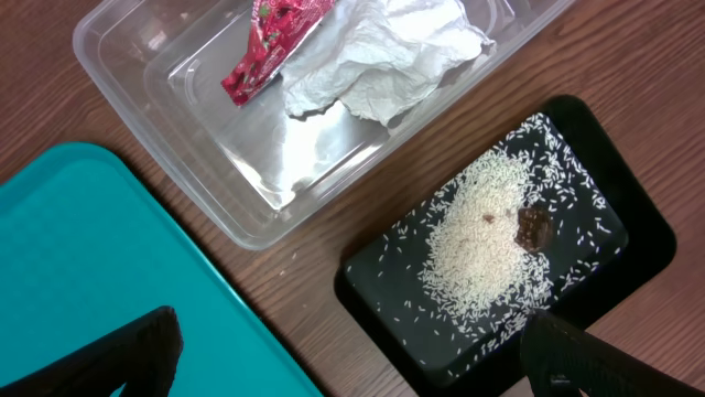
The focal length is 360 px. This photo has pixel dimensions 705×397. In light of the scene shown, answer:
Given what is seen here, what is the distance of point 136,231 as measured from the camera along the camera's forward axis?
0.33m

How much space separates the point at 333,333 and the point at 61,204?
282 mm

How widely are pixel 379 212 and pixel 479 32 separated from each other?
18.0cm

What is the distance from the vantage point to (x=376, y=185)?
13.48 inches

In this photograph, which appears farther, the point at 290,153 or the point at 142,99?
the point at 290,153

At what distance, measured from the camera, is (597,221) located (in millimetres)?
352

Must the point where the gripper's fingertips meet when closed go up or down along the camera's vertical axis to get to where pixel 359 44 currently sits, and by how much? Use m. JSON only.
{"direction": "up", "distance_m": 0.149}

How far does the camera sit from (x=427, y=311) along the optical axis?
351mm

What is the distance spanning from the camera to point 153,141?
0.23m

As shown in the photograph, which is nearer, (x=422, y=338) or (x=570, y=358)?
(x=570, y=358)

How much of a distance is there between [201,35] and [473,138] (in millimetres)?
266

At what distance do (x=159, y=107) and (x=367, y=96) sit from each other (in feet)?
0.60

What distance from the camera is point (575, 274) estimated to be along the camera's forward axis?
0.35 meters

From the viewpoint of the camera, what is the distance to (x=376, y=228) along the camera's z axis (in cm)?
34.6

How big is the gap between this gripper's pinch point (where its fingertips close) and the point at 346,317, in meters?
0.27

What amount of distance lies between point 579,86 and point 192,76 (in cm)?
36.6

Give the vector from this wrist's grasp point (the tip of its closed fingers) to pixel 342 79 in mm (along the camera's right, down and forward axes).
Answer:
(-6, -129, 192)

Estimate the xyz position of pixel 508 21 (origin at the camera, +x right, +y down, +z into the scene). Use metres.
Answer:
(0.147, -0.162, 0.329)

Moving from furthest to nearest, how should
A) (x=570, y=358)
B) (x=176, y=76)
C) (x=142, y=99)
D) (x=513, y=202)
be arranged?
(x=513, y=202) → (x=176, y=76) → (x=142, y=99) → (x=570, y=358)

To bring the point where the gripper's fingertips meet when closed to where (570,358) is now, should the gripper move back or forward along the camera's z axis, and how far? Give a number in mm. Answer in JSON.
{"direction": "back", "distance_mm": 21}

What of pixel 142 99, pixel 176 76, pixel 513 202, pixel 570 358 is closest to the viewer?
pixel 570 358

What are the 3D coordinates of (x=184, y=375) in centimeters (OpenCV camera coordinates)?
(-16.1, 17.4, 34.5)

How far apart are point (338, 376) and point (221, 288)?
0.477 ft

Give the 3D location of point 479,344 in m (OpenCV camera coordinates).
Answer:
(0.131, 0.148, 0.357)

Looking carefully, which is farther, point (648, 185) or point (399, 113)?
point (648, 185)

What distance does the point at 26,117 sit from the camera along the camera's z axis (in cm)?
32.2

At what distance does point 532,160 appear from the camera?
34.2 cm
